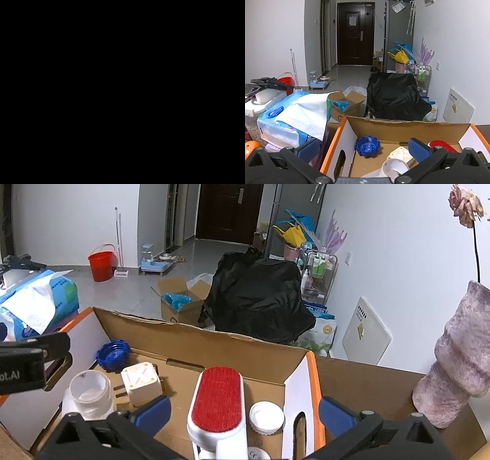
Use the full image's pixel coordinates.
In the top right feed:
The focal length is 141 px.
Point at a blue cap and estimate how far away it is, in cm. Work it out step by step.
Location: (367, 147)
Edges: (355, 143), (379, 150)
Apparent size = √((379 − 355)² + (150 − 143)²) = 25 px
Actual size ≈ 5.3 cm
Depth = focal length × actual size / apparent size = 141 × 5.3 / 25 = 29.9 cm
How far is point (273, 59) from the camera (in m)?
2.170
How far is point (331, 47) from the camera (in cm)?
369.5
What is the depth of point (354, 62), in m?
4.349
